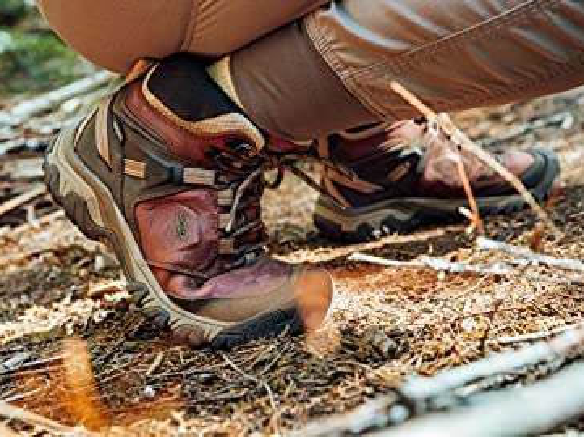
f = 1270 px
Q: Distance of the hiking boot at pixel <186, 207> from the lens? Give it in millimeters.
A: 1136
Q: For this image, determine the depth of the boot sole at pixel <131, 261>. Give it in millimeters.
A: 1139
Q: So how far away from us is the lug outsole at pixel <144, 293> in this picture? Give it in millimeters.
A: 1118
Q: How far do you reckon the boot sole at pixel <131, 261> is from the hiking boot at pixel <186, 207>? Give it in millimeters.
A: 69
